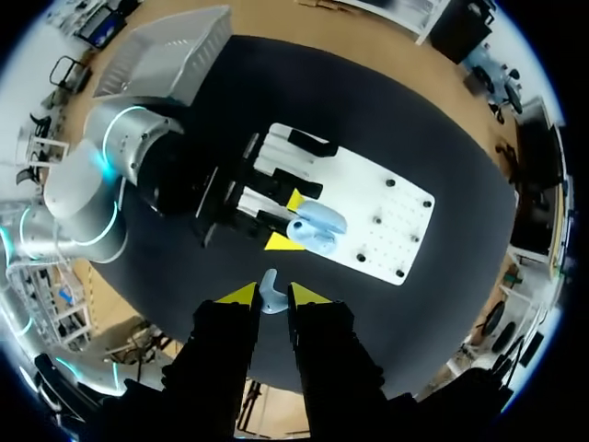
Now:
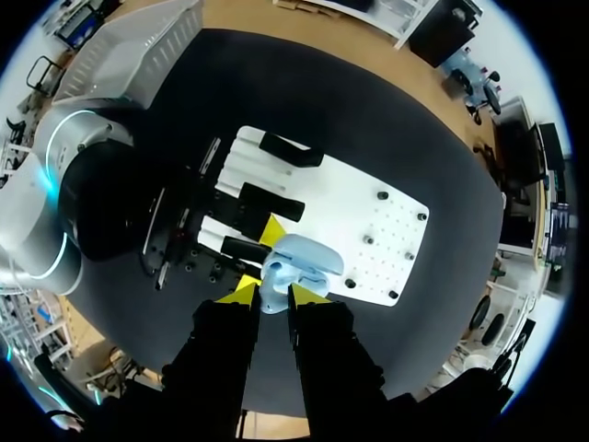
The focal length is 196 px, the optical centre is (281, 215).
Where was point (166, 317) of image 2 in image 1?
[198, 282]
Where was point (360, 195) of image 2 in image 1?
[370, 181]
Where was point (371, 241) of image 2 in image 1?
[379, 222]
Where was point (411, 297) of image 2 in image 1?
[418, 280]
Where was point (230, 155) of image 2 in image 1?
[264, 146]
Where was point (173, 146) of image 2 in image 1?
[215, 138]
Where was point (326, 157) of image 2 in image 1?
[340, 148]
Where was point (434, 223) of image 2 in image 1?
[440, 211]
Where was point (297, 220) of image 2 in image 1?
[317, 198]
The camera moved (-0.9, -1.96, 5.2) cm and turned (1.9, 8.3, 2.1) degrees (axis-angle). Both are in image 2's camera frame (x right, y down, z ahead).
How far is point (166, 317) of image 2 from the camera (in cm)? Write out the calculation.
Match in image 1: (198, 282)
Lens distortion: too large to triangulate
Depth by eye ≈ 22.8 cm
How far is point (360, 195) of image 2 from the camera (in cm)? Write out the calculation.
Match in image 1: (370, 181)
Lens distortion: too large to triangulate
Depth by eye ≈ 23.1 cm
